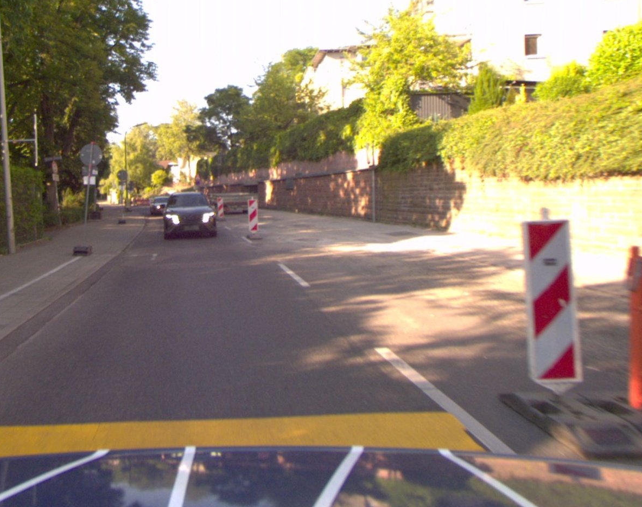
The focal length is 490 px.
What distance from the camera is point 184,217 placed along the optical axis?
16043mm

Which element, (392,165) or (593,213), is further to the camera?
(392,165)

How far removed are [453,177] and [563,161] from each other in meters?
4.78

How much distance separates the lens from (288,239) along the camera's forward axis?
54.2 feet

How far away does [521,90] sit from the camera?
23960 mm

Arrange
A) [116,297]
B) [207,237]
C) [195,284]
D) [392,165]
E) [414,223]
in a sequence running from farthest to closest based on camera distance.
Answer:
[392,165], [414,223], [207,237], [195,284], [116,297]

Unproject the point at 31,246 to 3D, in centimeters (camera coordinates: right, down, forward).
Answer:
(-898, -12, 1375)

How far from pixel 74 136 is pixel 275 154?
16.5 m

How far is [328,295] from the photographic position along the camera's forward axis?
808cm

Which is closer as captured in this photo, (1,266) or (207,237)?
(1,266)

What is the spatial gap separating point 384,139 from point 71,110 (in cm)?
2170

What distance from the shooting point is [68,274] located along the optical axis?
9.45m

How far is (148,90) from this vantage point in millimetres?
25426

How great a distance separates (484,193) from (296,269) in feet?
22.1

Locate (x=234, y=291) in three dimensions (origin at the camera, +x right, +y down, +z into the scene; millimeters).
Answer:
(-1511, 645, 8305)

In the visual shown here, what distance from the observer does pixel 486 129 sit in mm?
15166

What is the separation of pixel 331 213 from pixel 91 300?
20686mm

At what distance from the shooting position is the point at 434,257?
12377mm

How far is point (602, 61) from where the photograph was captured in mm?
22347

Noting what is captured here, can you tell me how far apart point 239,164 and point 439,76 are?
104ft

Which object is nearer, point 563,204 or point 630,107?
point 630,107

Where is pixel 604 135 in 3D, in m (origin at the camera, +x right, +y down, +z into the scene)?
(5.06, -2.29, 10.82)

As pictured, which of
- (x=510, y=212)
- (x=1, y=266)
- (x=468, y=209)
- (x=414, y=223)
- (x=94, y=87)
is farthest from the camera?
(x=94, y=87)
